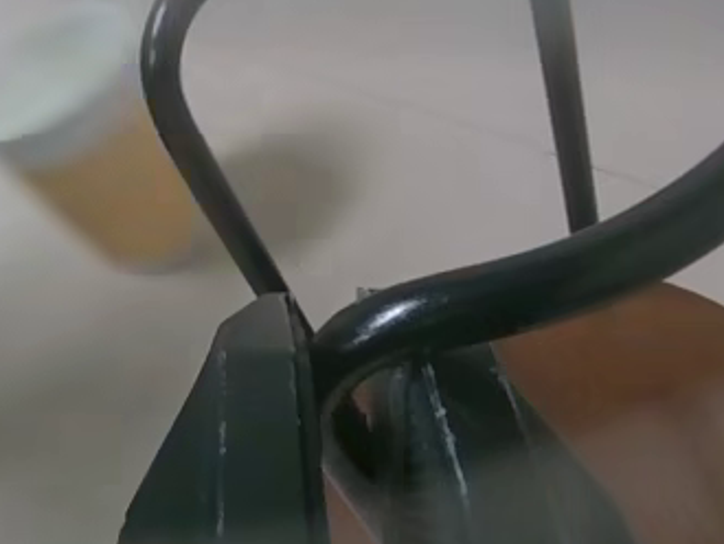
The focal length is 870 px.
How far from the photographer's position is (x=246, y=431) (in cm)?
6.8

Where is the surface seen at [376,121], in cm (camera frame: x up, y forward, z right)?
(6.2, 35.9, 0.5)

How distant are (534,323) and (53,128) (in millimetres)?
255

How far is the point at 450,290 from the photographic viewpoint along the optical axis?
0.250ft

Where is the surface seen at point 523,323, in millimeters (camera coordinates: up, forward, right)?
(-4, 76, 13)

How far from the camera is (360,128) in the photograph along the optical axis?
14.16 inches

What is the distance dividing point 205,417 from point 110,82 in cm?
25.2

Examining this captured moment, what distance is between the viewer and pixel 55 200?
31.8 centimetres

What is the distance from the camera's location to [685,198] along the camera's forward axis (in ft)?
0.242

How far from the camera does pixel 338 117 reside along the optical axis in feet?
1.214

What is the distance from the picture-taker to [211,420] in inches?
2.73

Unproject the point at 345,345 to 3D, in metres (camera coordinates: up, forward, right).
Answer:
(-0.007, 0.079, -0.002)

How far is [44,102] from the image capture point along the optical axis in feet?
0.974

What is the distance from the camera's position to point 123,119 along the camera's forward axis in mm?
306
